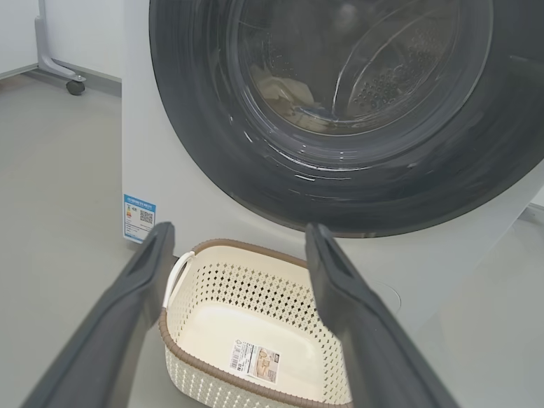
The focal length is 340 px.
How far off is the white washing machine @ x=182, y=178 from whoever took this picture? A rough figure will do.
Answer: 0.55 m or so.
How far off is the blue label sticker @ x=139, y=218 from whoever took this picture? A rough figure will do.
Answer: 0.62 m or so.
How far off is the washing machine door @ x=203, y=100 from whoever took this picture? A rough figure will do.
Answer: 0.45 m or so.
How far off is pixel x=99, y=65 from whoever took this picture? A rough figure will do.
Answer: 1.10 m or so.
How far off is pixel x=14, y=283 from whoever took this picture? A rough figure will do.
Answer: 0.55 m or so.
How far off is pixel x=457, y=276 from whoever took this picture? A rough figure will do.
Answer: 0.55 m or so.
